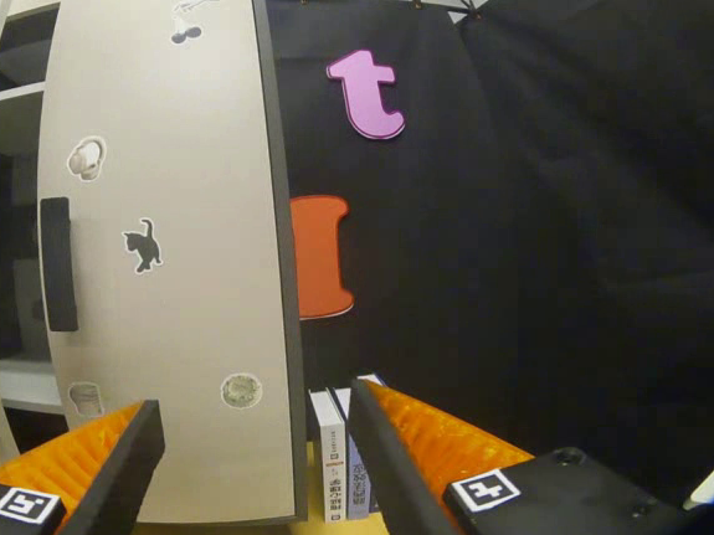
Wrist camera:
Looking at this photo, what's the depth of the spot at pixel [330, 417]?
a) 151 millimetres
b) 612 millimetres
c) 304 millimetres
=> b) 612 millimetres
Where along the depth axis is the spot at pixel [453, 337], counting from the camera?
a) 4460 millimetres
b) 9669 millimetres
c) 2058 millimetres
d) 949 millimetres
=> d) 949 millimetres
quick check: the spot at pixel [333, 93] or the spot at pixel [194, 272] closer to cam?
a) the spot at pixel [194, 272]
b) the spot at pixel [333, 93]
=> a) the spot at pixel [194, 272]
